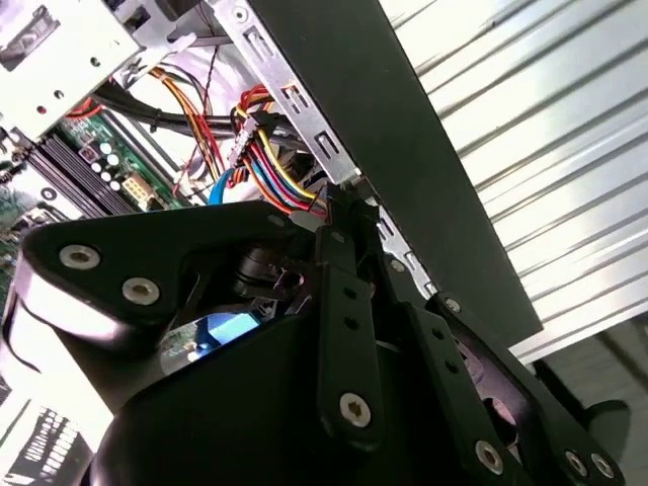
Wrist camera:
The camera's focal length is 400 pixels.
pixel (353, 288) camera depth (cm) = 9.4
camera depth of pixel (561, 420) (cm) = 8.9
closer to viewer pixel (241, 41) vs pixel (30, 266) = pixel (30, 266)
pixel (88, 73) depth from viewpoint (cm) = 14.8
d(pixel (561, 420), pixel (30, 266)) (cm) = 11.0
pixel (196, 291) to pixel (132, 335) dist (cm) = 3.0
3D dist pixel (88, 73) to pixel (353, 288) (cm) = 13.2
